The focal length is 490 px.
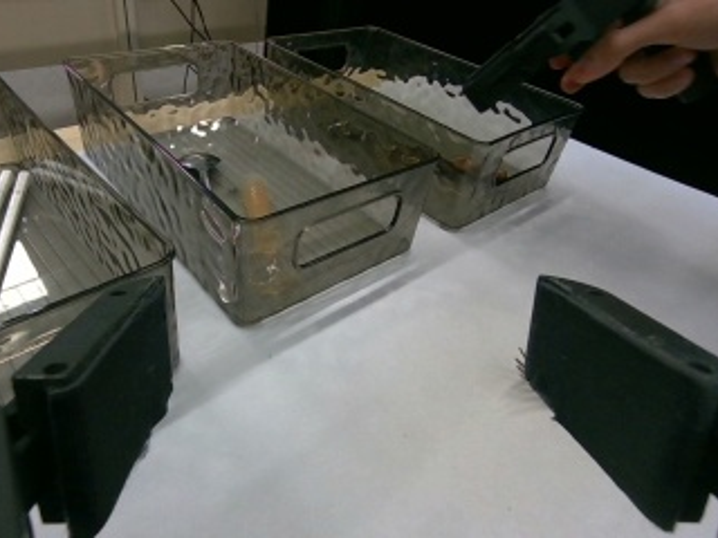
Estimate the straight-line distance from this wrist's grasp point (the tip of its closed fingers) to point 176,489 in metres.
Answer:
0.145

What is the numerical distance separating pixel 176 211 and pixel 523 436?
23.0cm

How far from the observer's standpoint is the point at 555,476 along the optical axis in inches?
9.48

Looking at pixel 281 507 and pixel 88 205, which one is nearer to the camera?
pixel 281 507

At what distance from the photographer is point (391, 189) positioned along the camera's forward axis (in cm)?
29.6

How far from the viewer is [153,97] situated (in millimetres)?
424

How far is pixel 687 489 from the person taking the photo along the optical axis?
0.073m

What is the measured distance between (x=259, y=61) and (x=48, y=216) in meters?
0.222

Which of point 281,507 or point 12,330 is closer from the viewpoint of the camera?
point 12,330

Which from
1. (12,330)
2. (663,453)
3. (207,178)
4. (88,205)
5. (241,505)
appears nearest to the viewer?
(663,453)

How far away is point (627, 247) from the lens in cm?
41.5

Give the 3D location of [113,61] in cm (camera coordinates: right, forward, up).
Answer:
(-20.3, 38.3, 17.2)

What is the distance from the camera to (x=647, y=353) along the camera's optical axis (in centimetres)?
7.7

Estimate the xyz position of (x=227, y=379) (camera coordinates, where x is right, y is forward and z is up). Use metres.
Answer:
(-0.069, 0.249, -0.058)

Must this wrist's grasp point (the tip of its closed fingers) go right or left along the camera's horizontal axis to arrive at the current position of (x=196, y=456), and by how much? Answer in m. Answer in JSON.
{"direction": "left", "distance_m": 0.072}

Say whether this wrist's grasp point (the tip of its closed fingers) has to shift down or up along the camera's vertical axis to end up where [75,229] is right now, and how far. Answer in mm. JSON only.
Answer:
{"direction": "up", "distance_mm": 34}

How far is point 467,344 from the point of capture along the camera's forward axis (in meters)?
0.300

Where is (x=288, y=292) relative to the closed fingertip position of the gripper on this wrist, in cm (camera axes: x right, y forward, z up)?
(-4.0, 17.1, -0.6)

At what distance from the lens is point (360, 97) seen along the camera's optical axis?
0.401m

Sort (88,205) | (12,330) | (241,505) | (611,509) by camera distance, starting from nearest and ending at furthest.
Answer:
(12,330) < (241,505) < (611,509) < (88,205)

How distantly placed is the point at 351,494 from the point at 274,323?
10.7 centimetres

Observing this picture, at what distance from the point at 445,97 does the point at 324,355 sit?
0.358 meters

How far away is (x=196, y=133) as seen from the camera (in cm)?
45.2

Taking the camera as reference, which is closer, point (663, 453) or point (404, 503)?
point (663, 453)

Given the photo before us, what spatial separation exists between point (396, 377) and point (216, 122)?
33.3 centimetres

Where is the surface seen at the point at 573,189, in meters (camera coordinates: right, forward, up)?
(0.203, 0.485, 0.076)
